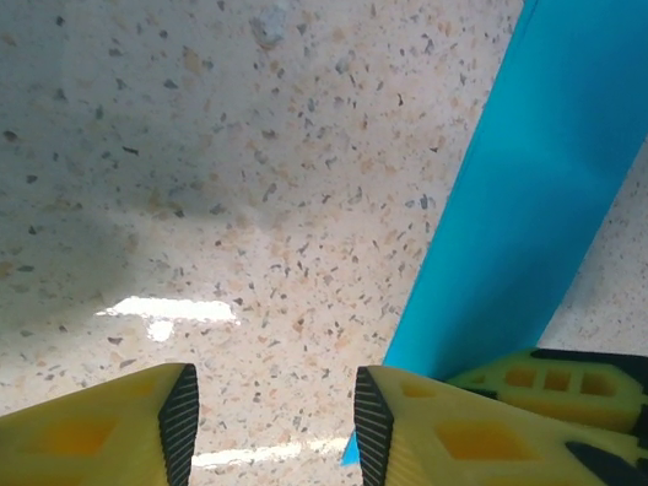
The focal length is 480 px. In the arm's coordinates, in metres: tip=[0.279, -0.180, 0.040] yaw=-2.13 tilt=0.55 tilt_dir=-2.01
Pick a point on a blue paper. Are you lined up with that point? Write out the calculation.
Blue paper: at (573, 103)
Going straight down, the gripper lands at: (211, 306)
Offset right in the image ≈ 0.135 m
Offset up in the image ≈ 0.036 m
Image right, in the arm's axes = (cos(yaw), sin(yaw)) = (cos(-2.13), sin(-2.13)) = (-0.531, -0.848)
Image up, in the arm's axes = (-sin(yaw), cos(yaw)) = (0.848, -0.531)
Move = offset right × image right + offset up × image up = 0.135 × (-0.531, -0.848) + 0.036 × (0.848, -0.531) = (-0.041, -0.134) m
New position = tip + move = (0.279, -0.180) + (-0.041, -0.134) = (0.238, -0.314) m
Distance to move = √((-0.041)² + (-0.134)²) = 0.140 m
Lined up (within 0.02 m)? 0.140 ≥ 0.02, so no
